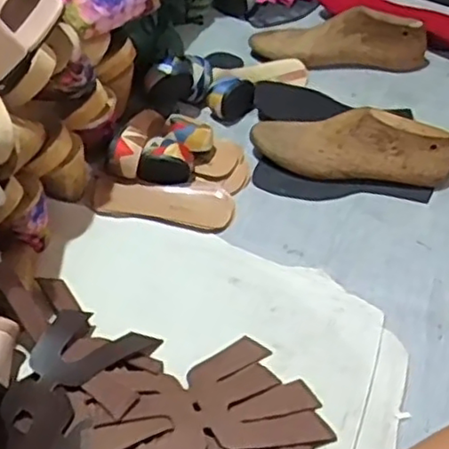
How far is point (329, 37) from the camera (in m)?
0.886
